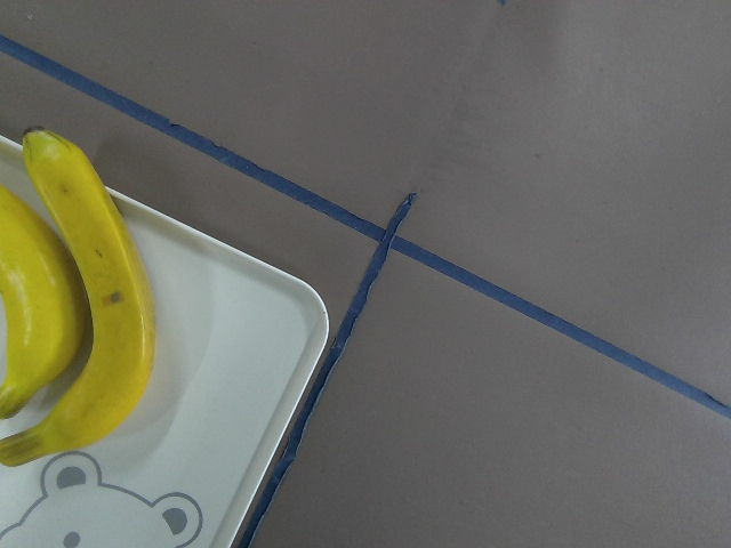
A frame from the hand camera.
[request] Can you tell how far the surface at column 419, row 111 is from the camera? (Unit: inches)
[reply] 15.4 inches
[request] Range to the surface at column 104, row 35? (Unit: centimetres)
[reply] 35.1 centimetres
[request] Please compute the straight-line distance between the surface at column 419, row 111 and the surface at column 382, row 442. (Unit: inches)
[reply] 9.5 inches
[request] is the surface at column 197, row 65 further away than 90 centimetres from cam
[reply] No
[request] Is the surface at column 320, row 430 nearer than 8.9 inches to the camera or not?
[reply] No
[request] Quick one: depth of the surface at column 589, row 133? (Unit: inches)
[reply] 16.4 inches
